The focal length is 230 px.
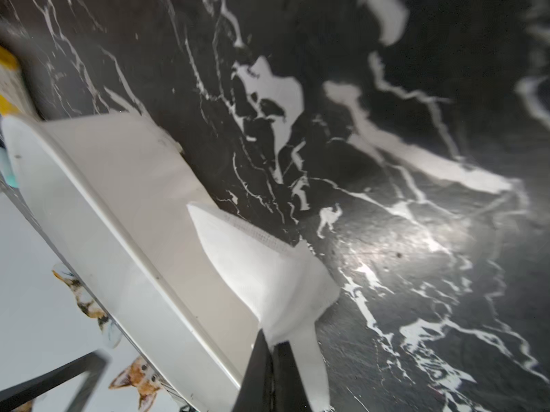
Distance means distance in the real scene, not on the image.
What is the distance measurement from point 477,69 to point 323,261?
104 millimetres

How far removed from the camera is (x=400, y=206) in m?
0.102

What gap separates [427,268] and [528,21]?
0.087 metres

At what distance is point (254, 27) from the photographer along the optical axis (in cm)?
10.0

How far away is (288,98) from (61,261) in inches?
35.27

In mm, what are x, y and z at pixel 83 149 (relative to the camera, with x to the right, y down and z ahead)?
(-95, -26, 115)

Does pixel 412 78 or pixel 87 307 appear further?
pixel 87 307

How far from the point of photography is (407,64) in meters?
0.080

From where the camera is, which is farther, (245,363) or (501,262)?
(245,363)

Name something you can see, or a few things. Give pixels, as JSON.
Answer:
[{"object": "white cloth", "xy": [257, 263]}]

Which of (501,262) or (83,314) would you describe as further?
(83,314)

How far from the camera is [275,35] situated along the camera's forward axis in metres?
0.097

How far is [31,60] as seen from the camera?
0.213 metres

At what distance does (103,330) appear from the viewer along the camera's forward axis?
0.706 meters

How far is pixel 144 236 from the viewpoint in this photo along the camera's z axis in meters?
0.111

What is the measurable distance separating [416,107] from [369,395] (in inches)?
7.78

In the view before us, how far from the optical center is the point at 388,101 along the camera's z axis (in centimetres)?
8.7

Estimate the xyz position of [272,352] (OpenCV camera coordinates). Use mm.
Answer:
(-1, 48, 81)
